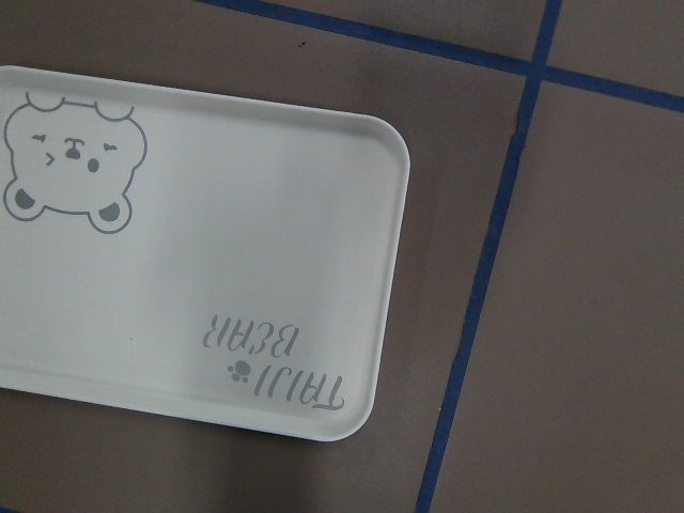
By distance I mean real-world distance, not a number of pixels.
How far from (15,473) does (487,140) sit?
0.414 meters

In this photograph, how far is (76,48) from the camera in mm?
344

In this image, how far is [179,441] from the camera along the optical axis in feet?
1.160

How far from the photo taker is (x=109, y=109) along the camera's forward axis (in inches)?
13.56

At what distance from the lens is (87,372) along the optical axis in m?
0.353

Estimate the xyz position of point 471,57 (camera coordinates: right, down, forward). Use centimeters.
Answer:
(8.7, -13.4, 33.6)

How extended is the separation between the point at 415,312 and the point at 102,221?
0.751ft

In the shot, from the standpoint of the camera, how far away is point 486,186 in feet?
1.110

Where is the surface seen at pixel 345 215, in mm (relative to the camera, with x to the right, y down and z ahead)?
(2, -27, 342)

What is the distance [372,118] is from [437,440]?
0.228 m

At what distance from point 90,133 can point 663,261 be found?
40.6 cm

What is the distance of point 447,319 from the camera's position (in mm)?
343

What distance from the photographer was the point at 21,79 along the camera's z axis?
34.3 centimetres

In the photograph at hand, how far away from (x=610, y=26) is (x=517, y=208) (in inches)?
5.40

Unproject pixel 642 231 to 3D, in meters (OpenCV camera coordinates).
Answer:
(0.204, -0.016, 0.337)

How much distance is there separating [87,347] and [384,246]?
223mm

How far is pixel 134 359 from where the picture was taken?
35.1 centimetres

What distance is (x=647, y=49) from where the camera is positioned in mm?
332
